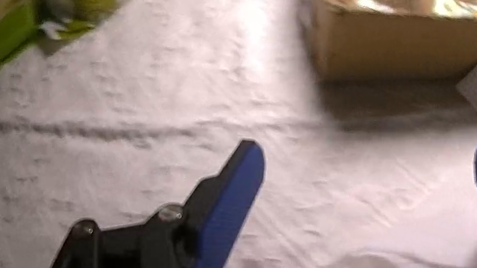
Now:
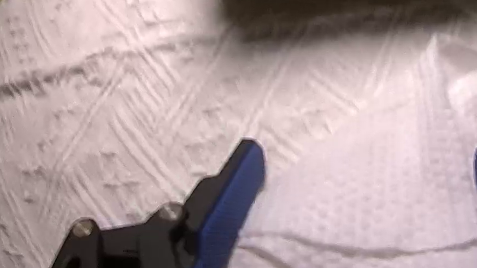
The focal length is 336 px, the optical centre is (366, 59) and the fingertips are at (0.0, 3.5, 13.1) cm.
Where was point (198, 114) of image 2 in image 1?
[306, 185]
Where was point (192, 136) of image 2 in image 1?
[302, 202]
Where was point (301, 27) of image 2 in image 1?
[385, 122]
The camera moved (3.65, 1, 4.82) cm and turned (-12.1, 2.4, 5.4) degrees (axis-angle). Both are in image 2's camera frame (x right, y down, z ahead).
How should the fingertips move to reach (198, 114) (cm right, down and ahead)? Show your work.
In image 1: (306, 185)
Lens distortion: too large to triangulate
Estimated depth ≈ 12.5 cm
Right of the camera ≈ -6.9 cm
Down from the camera ≈ 2.3 cm
From the fingertips = (right, down, depth) - fingertips = (-6.9, 2.3, 12.5) - (0.0, 3.5, 13.1) = (-6.9, -1.2, -0.6) cm
Is that point where the fingertips would close? no
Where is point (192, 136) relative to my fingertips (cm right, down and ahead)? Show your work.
In image 1: (302, 202)
Lens distortion: too large to triangulate
Estimated depth ≈ 11.9 cm
Right of the camera ≈ -7.0 cm
Down from the camera ≈ 3.1 cm
From the fingertips = (right, down, depth) - fingertips = (-7.0, 3.1, 11.9) - (0.0, 3.5, 13.1) = (-7.0, -0.4, -1.2) cm
Is that point where the fingertips would close? no
